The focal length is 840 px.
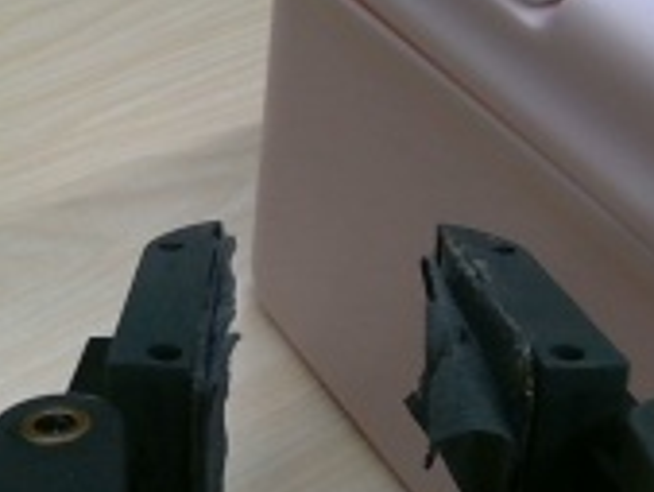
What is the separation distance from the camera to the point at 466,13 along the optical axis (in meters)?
0.145

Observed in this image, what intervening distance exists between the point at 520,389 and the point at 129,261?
8.48 inches

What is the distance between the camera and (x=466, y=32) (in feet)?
0.479

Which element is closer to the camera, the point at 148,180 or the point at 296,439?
the point at 296,439

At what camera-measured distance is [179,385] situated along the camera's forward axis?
2.91 inches

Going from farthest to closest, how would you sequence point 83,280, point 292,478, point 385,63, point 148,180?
1. point 148,180
2. point 83,280
3. point 292,478
4. point 385,63

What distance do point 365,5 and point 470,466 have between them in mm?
107

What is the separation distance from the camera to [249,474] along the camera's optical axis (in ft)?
0.762

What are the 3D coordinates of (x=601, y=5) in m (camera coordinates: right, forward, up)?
(0.041, 0.131, 0.036)

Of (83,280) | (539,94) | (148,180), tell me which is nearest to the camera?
(539,94)

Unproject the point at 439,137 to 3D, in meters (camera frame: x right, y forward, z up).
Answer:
(0.021, 0.161, 0.020)

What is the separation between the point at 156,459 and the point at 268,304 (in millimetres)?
187

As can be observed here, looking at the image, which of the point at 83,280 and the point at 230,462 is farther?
the point at 83,280

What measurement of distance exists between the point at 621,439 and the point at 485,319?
0.065 feet

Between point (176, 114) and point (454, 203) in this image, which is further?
point (176, 114)

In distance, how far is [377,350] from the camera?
0.216 meters

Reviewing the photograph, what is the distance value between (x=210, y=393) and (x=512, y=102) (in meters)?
0.084

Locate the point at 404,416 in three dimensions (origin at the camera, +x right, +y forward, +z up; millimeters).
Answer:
(19, 219, -44)

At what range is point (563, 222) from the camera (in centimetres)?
14.6

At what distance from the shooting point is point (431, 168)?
168mm

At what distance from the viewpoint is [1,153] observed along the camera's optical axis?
30.3 centimetres

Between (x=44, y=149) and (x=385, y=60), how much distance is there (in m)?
0.184

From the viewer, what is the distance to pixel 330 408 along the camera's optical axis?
9.87 inches
